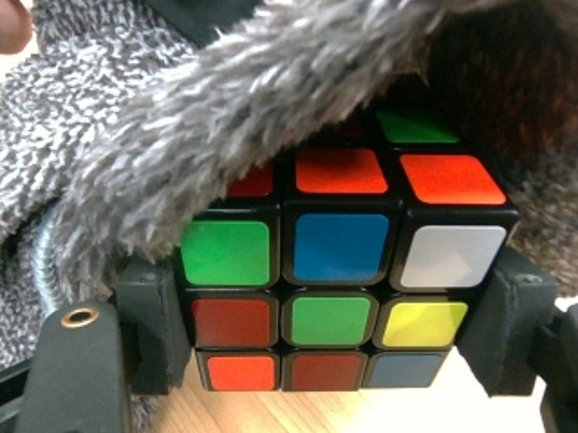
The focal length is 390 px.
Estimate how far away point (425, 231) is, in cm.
7.0
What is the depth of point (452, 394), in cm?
18.6
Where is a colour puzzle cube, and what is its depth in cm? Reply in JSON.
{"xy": [335, 262], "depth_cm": 7.5}
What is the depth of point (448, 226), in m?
0.07
